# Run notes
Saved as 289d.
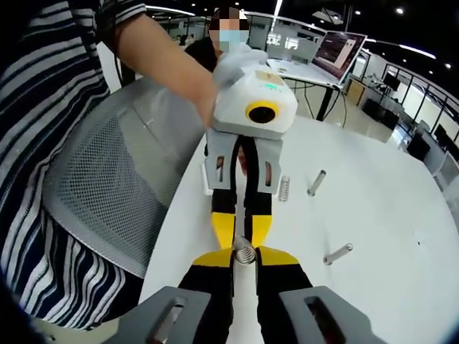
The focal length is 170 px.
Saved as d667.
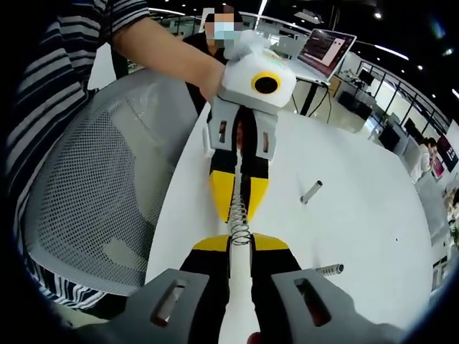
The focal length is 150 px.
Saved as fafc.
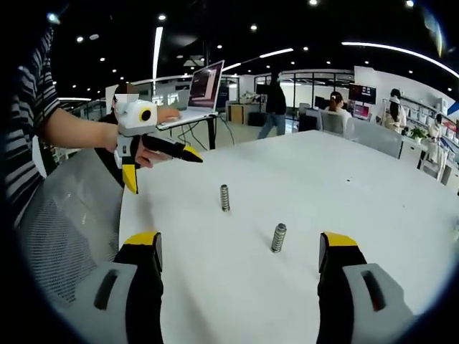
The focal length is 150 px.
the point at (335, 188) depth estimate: 34.1 centimeters.
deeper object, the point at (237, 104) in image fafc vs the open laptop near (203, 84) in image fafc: The point at (237, 104) in image fafc.
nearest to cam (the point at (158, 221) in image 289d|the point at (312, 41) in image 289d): The point at (158, 221) in image 289d.
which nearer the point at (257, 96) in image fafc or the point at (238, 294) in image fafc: The point at (238, 294) in image fafc.
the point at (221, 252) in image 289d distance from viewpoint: 10.1 centimeters.
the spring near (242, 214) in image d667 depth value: 13.5 centimeters.
